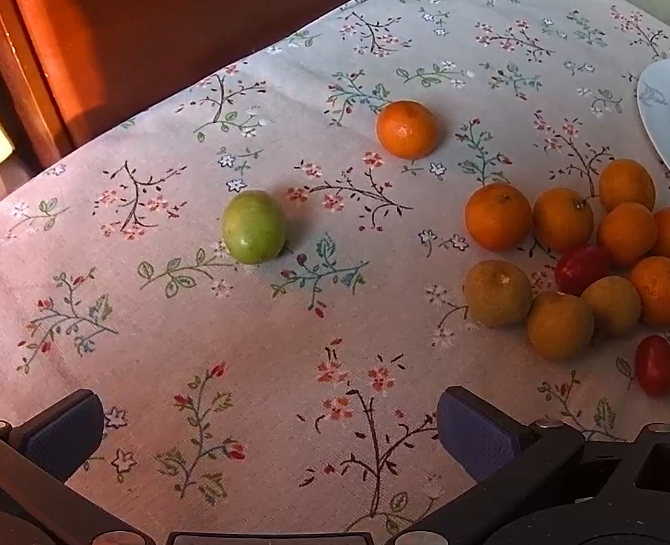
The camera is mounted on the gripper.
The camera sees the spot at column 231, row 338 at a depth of 203 millimetres.
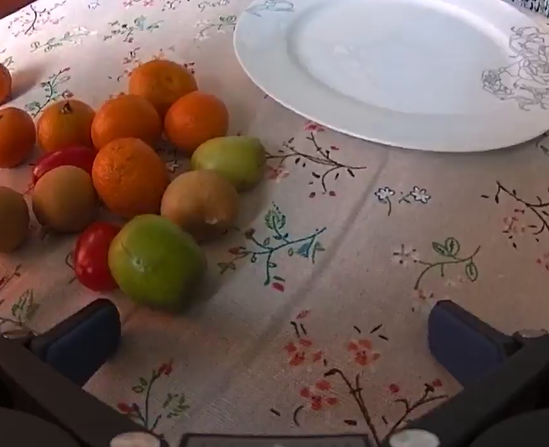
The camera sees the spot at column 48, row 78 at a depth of 267 millimetres.
